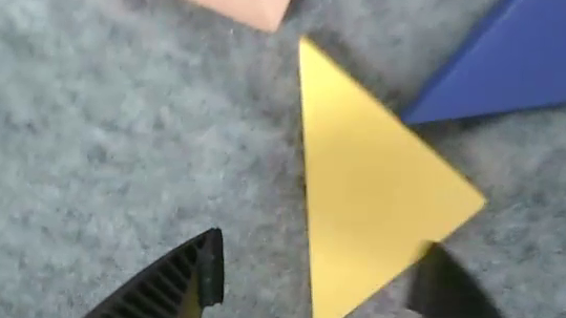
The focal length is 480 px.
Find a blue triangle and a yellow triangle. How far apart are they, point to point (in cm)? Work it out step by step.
Blue triangle: pixel (521, 60), depth ≈ 12.0 cm
Yellow triangle: pixel (383, 196), depth ≈ 13.1 cm
Gap across the image ≈ 4.7 cm
Depth gap = 13.1 - 12.0 = 1.1 cm
Distance = sqrt(gap across the image^2 + depth gap^2) = sqrt(4.7^2 + 1.1^2) = 4.8 cm
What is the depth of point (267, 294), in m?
0.163
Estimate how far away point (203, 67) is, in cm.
12.9
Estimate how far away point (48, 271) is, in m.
0.162
